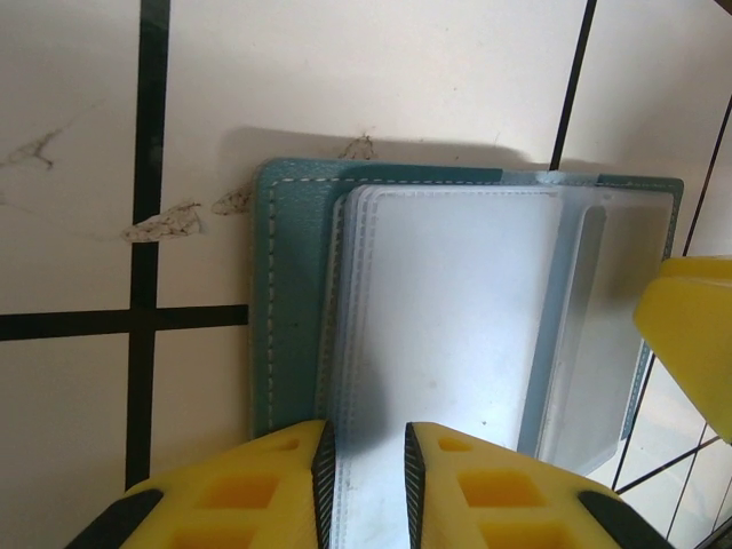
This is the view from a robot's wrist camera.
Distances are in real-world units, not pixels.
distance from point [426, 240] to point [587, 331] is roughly 7 cm
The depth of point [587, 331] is 13 cm.
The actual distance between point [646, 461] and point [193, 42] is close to 26 cm.
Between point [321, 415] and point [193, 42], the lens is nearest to point [193, 42].
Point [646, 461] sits 22 cm from the camera.
